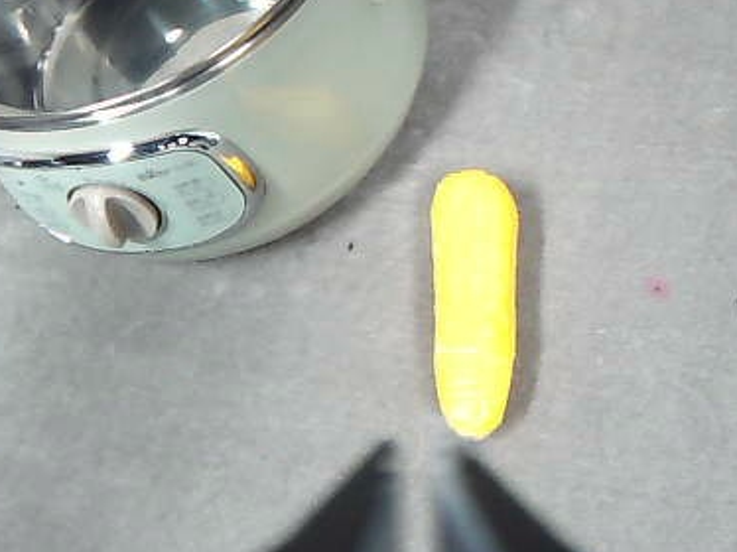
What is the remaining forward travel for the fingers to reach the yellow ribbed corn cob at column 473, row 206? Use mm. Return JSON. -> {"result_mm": 291}
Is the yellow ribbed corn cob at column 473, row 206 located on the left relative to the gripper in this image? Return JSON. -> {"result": false}
